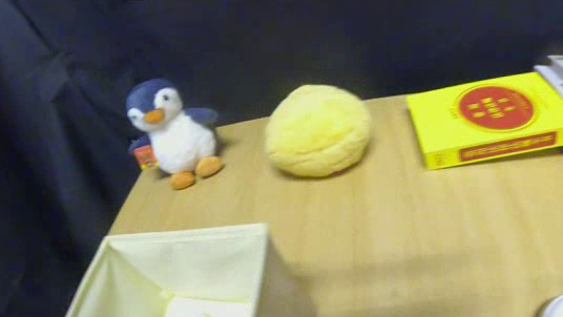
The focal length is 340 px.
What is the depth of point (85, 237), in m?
1.027
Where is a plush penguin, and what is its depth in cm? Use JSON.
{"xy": [173, 130], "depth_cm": 59.5}
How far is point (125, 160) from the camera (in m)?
1.045
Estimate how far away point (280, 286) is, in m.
0.275
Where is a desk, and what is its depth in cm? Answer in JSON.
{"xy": [433, 257], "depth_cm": 36.3}
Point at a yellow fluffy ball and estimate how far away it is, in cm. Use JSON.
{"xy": [318, 130], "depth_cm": 46.0}
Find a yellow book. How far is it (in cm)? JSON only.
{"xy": [493, 118], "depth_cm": 39.9}
